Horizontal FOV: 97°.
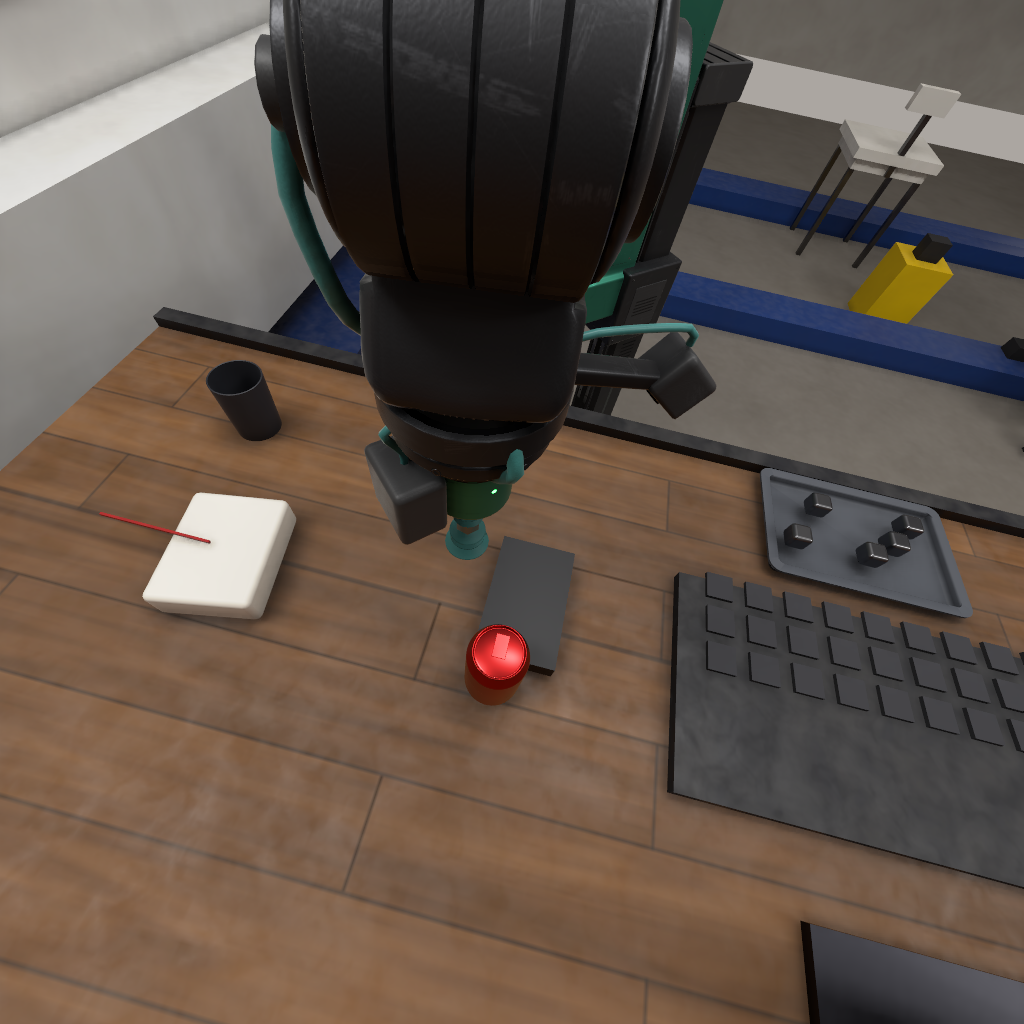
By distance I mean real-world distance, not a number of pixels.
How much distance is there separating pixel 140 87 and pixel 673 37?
1.76 m

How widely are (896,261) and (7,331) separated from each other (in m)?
3.68

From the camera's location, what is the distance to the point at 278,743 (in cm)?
48.9

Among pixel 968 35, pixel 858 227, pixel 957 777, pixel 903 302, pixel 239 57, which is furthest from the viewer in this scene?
pixel 968 35

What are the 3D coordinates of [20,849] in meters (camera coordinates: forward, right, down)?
(0.422, -0.459, 0.315)

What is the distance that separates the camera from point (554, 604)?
0.58 metres

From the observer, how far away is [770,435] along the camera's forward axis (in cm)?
216.2

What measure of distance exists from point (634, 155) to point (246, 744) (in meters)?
0.60

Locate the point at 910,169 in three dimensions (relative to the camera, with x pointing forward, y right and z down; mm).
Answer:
(2643, 2333, -2005)

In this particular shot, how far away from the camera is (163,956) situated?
0.40 m

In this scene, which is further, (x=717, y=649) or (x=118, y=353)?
(x=118, y=353)

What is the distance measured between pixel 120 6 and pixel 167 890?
1.84 metres

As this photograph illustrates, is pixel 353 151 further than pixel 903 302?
No

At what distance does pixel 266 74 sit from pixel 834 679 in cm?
72.9

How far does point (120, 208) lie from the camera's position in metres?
1.00

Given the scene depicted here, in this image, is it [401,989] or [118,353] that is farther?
[118,353]

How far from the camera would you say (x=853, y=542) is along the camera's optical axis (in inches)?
27.92

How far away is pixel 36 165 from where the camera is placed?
904 mm

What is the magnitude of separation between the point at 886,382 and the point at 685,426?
132.6cm

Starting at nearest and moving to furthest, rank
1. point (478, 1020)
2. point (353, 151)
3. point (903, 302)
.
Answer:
point (353, 151), point (478, 1020), point (903, 302)

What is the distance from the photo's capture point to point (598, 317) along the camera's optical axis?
3.180ft

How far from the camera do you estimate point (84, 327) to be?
992 mm

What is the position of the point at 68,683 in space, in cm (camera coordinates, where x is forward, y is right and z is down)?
(49.8, -48.9, 18.9)
